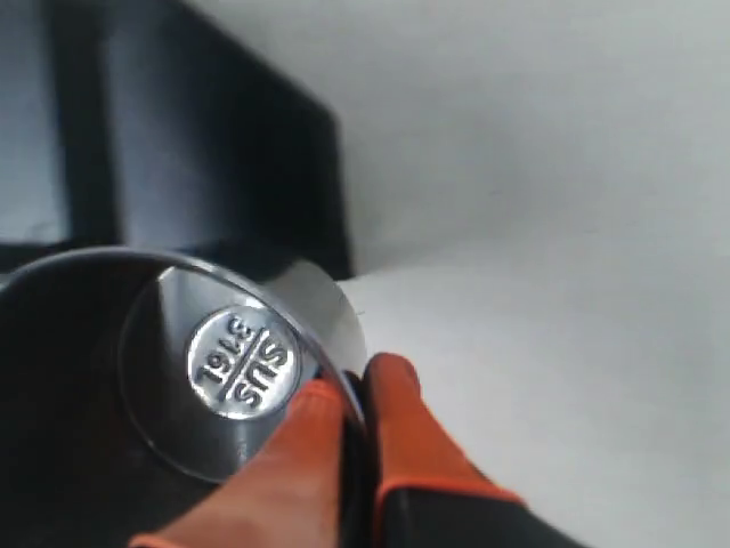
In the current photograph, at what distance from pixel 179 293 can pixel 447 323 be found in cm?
19.4

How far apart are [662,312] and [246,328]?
0.680 ft

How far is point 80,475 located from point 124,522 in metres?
0.015

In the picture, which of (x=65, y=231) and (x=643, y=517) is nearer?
(x=65, y=231)

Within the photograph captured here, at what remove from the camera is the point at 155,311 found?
14.4 cm

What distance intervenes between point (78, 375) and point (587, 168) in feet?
0.786

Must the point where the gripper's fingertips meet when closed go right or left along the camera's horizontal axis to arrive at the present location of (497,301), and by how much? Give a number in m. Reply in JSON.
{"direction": "right", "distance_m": 0.072}

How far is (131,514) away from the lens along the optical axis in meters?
0.135

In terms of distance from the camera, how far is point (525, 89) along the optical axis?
293 millimetres

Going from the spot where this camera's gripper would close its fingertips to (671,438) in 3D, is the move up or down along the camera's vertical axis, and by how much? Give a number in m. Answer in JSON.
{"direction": "down", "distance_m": 0.054}

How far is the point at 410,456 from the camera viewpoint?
0.079 m

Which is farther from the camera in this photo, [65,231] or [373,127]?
[373,127]

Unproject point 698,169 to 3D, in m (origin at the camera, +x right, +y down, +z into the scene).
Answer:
(0.152, -0.037, 0.258)

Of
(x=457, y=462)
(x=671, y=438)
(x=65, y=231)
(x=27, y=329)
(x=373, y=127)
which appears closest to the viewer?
(x=457, y=462)

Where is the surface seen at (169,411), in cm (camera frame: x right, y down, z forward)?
(-5.0, 4.1, 14.6)

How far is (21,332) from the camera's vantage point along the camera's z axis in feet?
0.389

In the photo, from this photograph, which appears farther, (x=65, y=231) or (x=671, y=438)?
(x=671, y=438)

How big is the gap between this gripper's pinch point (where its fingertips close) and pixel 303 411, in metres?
0.031

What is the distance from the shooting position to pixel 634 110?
0.270m

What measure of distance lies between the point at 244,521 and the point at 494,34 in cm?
29.1

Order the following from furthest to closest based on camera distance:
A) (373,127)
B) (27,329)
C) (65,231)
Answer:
(373,127), (65,231), (27,329)

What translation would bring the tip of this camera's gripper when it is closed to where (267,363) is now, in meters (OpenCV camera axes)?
(-0.024, -0.004, 0.022)

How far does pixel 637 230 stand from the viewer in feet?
0.881

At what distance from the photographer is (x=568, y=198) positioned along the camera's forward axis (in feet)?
0.928

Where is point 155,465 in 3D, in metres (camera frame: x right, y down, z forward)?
(-0.053, 0.055, 0.146)

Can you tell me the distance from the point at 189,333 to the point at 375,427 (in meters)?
0.073

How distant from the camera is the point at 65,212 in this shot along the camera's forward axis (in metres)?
0.176
